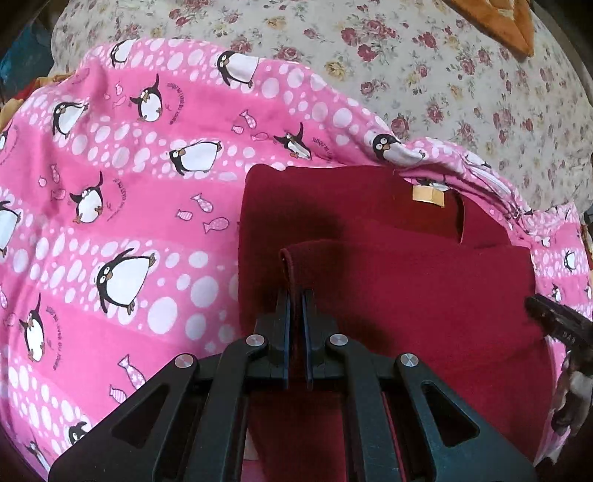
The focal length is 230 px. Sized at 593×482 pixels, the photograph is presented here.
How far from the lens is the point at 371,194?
19.8 centimetres

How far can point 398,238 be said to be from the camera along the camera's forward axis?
167 millimetres

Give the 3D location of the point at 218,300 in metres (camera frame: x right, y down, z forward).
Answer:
(-0.046, 0.036, 0.134)

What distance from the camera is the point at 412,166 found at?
210 millimetres

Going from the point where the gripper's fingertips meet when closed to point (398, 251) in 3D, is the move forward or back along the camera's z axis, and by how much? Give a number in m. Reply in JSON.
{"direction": "forward", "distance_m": 0.022}

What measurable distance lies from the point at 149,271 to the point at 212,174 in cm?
11.0

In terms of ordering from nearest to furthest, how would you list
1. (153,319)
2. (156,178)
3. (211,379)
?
1. (211,379)
2. (153,319)
3. (156,178)

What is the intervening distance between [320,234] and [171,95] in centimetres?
23.1

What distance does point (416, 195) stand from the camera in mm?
225

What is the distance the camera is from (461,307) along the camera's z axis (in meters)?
0.129

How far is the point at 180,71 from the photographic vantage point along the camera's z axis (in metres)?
0.183

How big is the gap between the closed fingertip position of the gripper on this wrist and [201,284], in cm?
6.0

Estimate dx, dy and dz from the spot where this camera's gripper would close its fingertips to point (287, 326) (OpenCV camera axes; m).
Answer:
(-0.002, -0.003, -0.046)

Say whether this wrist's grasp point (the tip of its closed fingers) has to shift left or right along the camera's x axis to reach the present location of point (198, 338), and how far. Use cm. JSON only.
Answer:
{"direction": "left", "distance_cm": 5.5}

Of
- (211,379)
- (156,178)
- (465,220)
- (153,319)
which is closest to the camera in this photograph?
(211,379)

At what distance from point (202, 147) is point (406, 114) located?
242 mm

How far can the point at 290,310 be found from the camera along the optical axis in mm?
97

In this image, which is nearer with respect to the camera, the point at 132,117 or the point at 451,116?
the point at 132,117

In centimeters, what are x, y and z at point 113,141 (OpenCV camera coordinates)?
(-19.2, -10.9, 16.9)

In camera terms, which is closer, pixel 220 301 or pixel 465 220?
pixel 220 301

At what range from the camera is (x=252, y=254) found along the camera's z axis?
13.0 cm

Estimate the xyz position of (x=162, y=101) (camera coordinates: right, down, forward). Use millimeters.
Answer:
(-149, -162, 193)

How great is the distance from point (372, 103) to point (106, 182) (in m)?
0.301

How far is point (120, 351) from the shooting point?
98 millimetres

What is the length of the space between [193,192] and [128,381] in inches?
6.15

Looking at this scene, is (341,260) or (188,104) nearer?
(341,260)

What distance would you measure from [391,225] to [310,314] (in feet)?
0.430
